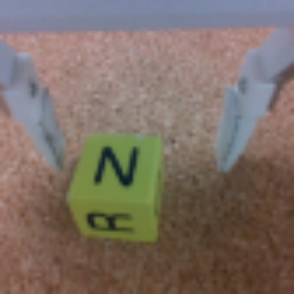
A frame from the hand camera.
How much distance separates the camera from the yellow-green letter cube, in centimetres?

Approx. 14.5 cm.

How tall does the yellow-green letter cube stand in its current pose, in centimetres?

Approx. 3.5 cm.

